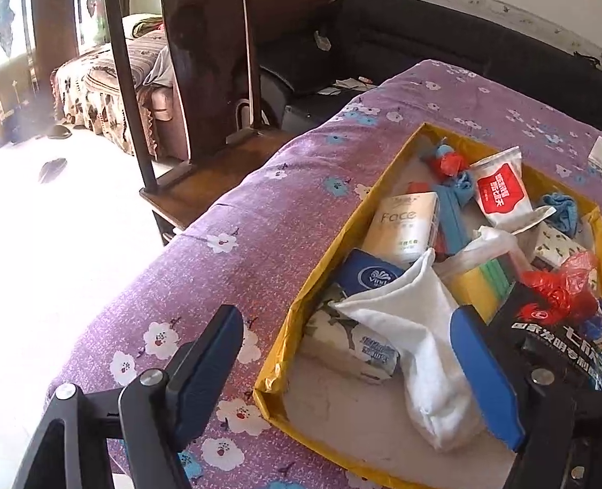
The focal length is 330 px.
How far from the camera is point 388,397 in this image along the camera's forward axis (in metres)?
0.169

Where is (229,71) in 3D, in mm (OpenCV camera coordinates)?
(-319, -704, 1209)

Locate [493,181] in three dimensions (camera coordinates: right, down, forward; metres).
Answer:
(0.184, -0.060, 0.275)

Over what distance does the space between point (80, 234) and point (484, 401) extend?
59.29 inches

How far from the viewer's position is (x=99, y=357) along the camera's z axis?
163 mm

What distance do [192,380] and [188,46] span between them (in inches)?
28.50

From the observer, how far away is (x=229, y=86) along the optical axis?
1.267 metres

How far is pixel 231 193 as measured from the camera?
0.280 meters

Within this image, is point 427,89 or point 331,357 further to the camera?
point 427,89

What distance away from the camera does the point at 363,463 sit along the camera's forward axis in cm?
14.1

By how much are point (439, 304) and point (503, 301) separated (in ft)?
0.138

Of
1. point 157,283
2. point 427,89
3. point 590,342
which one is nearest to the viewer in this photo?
point 590,342

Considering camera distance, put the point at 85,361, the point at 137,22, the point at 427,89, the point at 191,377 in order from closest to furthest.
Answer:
1. the point at 191,377
2. the point at 85,361
3. the point at 427,89
4. the point at 137,22

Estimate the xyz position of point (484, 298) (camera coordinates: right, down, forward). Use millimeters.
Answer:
(114, 36, 182)

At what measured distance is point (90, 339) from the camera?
17.2 cm

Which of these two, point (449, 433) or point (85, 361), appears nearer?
point (449, 433)

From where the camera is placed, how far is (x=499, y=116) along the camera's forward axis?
47.7 cm

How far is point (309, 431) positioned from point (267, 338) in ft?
0.196

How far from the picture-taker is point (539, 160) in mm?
372

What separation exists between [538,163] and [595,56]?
5.077 ft

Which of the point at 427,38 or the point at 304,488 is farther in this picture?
the point at 427,38

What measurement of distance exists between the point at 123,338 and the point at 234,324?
11.2cm

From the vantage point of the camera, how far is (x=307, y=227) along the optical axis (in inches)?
9.89
